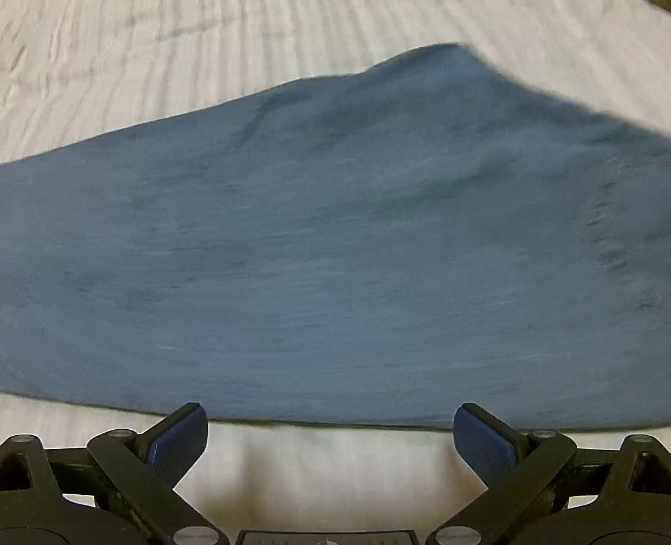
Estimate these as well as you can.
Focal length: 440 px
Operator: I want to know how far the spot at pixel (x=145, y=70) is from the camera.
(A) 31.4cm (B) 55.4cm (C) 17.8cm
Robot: (A) 31.4cm
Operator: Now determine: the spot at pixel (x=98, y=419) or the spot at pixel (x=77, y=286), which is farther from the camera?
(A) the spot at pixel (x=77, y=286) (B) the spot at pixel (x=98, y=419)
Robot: (A) the spot at pixel (x=77, y=286)
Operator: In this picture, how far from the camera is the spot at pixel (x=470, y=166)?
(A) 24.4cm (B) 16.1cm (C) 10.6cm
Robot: (A) 24.4cm
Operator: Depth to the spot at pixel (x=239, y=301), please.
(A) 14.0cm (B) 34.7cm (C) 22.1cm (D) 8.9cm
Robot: (C) 22.1cm
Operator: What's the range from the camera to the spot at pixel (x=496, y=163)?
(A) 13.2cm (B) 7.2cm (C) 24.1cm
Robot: (C) 24.1cm
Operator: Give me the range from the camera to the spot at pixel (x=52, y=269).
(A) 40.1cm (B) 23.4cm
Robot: (B) 23.4cm
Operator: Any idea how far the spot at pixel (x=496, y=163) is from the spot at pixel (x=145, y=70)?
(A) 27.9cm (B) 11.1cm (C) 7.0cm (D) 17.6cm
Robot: (A) 27.9cm
